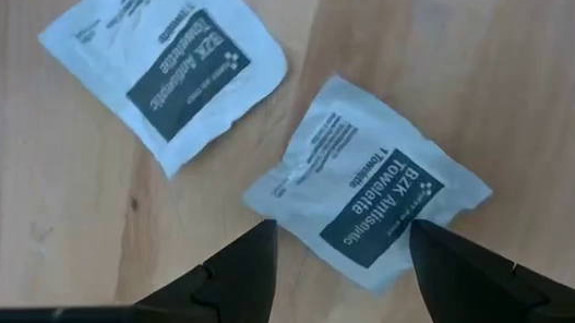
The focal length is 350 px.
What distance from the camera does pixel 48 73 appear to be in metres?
0.117

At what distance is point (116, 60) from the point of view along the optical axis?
0.111m

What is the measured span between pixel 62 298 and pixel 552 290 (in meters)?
0.153

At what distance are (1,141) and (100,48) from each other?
0.051 metres

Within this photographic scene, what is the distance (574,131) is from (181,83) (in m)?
0.114

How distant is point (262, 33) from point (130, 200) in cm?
7.0

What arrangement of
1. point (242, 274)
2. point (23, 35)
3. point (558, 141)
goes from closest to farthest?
1. point (242, 274)
2. point (558, 141)
3. point (23, 35)

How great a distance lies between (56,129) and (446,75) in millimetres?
124

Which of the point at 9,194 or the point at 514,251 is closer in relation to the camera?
the point at 514,251

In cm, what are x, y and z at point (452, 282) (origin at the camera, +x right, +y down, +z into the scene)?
(3.8, 2.8, 7.8)

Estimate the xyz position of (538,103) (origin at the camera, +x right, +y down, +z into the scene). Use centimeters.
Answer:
(7.0, -1.6, 9.3)

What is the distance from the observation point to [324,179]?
0.107 metres

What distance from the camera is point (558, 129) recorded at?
0.094 m

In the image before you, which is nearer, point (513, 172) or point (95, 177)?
point (513, 172)

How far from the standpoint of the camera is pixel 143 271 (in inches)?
4.97

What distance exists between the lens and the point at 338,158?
0.105 meters

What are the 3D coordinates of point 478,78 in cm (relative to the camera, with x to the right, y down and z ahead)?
(5.3, -2.3, 9.5)

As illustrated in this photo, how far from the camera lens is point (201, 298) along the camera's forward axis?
0.062 metres

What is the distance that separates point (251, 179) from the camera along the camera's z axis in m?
0.113

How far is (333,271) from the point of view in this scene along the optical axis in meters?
0.114

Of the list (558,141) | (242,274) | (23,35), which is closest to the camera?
(242,274)

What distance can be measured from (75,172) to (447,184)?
120mm

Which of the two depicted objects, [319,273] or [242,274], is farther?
[319,273]
